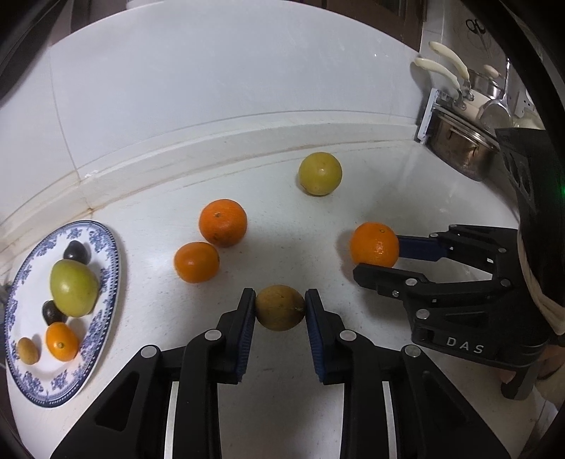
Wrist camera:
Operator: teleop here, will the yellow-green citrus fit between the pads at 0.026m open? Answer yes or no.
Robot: no
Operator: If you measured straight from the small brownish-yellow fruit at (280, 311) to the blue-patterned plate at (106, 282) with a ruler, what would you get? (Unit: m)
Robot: 0.151m
